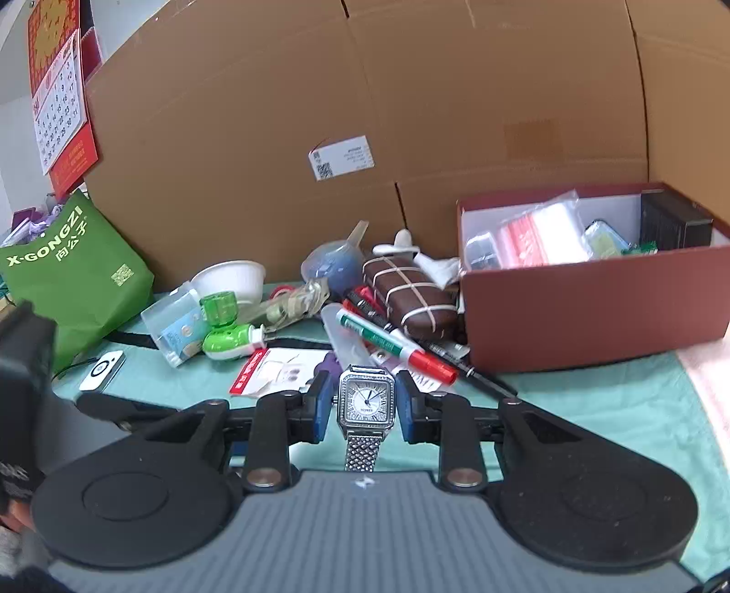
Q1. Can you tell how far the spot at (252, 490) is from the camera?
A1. 0.052m

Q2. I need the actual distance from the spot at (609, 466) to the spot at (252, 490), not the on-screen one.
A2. 0.070m

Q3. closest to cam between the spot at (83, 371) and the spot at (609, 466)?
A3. the spot at (609, 466)

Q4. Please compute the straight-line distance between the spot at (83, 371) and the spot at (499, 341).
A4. 0.646m

